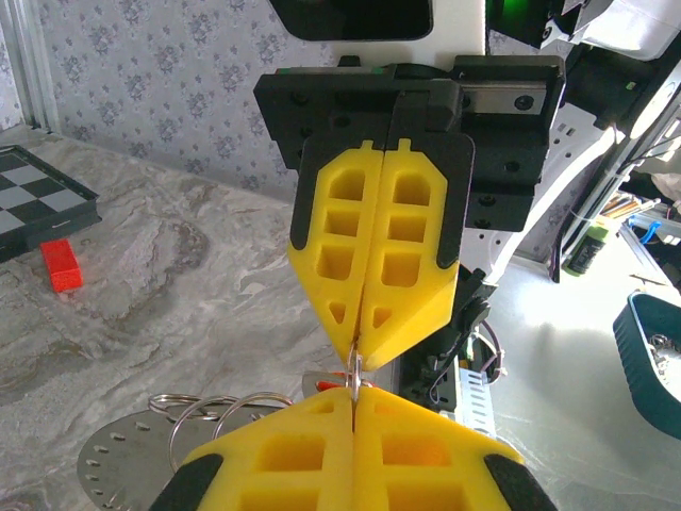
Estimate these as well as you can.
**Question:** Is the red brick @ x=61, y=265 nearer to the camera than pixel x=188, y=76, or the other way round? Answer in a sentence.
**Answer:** The nearer one is the red brick @ x=61, y=265.

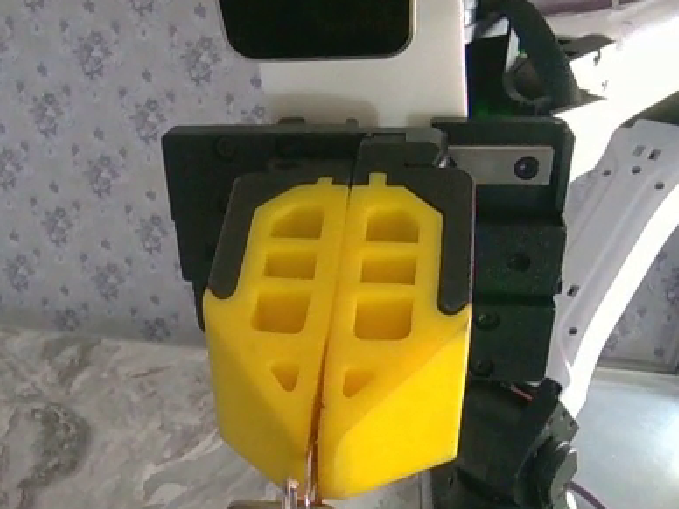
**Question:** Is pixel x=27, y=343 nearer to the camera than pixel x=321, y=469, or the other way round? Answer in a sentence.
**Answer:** The nearer one is pixel x=321, y=469.

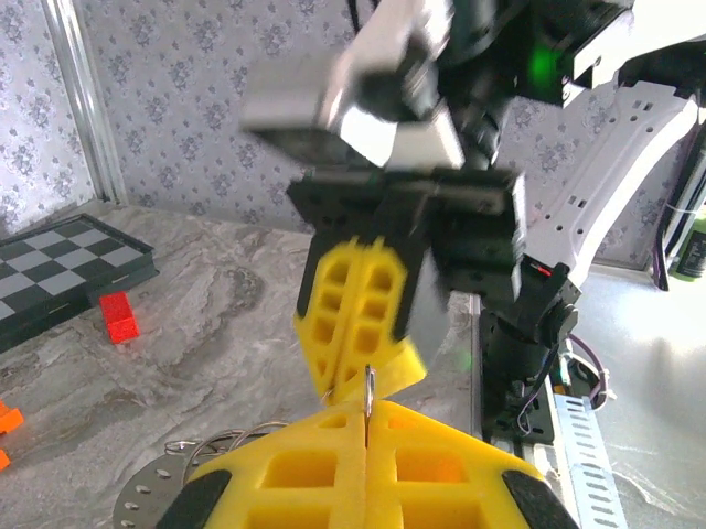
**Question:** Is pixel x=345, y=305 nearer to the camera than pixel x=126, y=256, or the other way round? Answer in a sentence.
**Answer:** The nearer one is pixel x=345, y=305.

